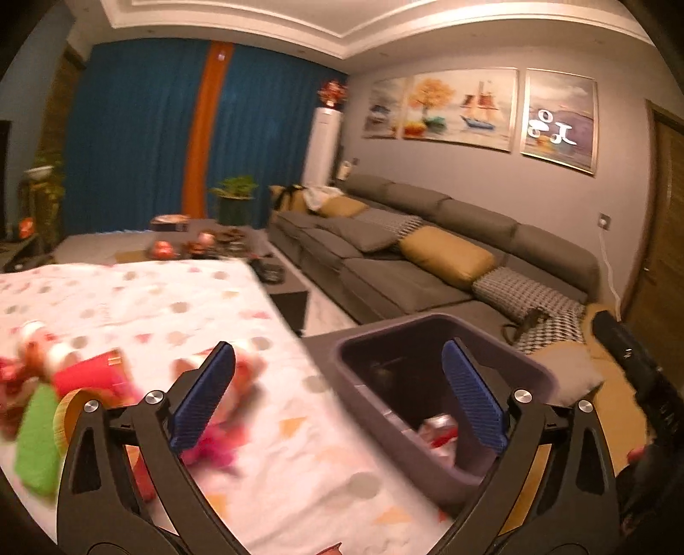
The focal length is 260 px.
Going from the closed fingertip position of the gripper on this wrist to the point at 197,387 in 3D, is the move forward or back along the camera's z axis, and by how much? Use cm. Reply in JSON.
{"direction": "back", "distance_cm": 5.9}

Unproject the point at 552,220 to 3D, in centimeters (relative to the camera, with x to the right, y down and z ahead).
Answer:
(143.0, -34.4, 128.3)

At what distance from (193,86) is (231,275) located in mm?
3028

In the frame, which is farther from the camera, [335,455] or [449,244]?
[449,244]

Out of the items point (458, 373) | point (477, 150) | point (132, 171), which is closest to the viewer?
point (458, 373)

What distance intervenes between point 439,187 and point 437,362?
203.2 centimetres

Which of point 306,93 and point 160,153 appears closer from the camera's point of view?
point 160,153

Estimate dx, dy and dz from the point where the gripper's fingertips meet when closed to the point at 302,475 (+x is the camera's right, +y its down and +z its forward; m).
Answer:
(-0.031, 0.139, 0.040)

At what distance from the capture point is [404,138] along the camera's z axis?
7.684 feet

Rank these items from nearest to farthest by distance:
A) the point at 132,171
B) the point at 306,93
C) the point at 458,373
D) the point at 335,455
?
the point at 458,373 < the point at 335,455 < the point at 132,171 < the point at 306,93

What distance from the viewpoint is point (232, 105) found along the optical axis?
2450 millimetres

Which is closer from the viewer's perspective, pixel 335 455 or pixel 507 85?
pixel 335 455

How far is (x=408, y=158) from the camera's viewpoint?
2.337 metres

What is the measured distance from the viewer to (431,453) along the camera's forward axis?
0.489 feet

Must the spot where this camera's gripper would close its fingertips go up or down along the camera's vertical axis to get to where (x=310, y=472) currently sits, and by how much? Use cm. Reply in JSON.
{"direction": "down", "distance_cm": 13.8}

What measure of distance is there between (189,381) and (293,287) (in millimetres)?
980

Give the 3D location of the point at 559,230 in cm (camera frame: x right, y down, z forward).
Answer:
(145.5, -27.5, 124.8)

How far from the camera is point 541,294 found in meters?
1.024

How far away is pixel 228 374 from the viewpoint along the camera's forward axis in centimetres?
9.8

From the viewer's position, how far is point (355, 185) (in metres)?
2.724

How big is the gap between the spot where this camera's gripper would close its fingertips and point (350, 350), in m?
0.175

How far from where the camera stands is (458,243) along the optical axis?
5.148ft

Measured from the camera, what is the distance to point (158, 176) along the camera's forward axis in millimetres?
2305

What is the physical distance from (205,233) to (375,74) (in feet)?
9.438

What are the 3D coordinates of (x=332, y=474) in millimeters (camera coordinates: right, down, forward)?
(-5, 176, 177)

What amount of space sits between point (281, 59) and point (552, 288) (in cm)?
370.0

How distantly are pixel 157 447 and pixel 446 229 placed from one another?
2023 mm
